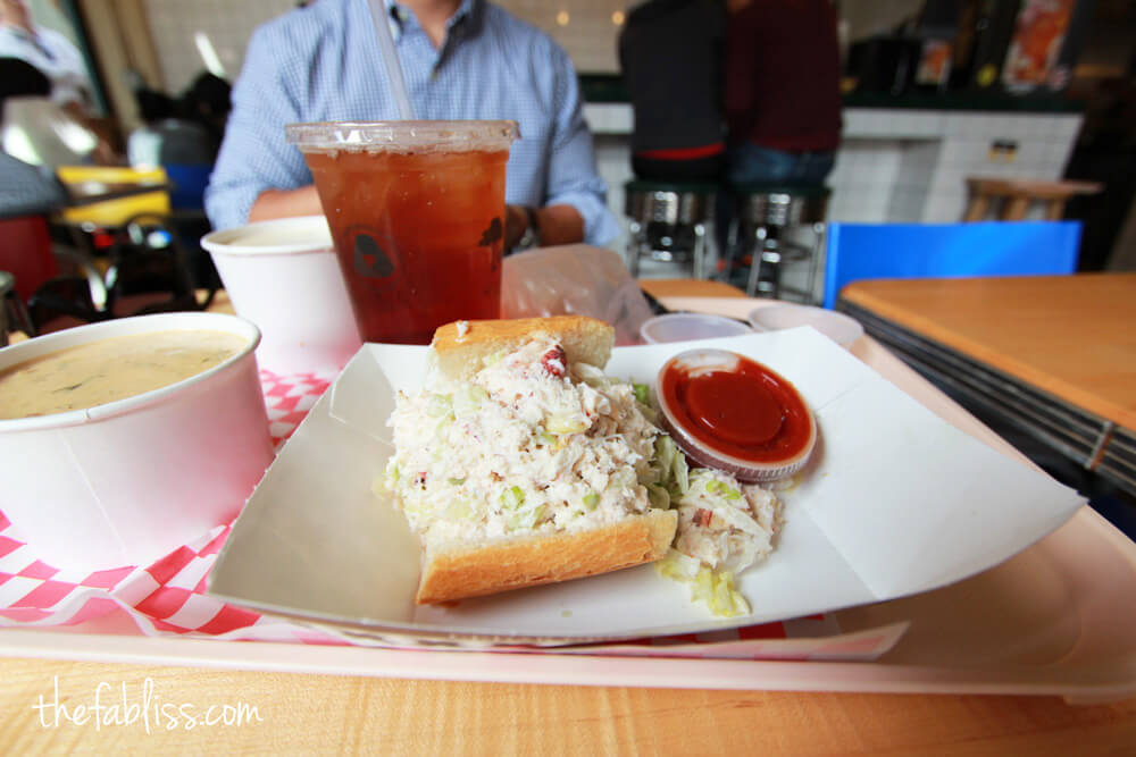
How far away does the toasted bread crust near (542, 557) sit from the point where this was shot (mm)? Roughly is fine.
~181 millimetres

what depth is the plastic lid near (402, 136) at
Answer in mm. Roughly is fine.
~234 millimetres

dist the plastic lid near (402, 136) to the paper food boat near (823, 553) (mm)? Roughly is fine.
~215 millimetres

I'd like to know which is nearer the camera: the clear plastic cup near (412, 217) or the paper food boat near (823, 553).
The paper food boat

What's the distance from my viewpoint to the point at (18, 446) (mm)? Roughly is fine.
~169 millimetres

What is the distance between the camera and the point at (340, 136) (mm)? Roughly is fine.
~235 millimetres

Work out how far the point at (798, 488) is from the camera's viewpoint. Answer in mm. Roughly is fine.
~230 millimetres

